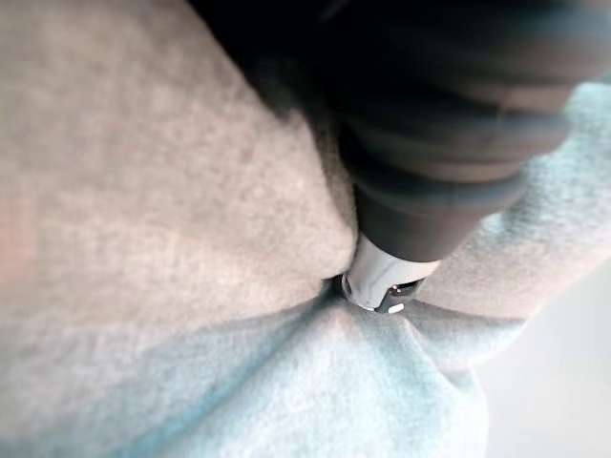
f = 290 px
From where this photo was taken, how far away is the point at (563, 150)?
65 mm.
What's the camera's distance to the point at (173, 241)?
59 mm.
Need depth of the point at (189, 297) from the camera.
64 mm.
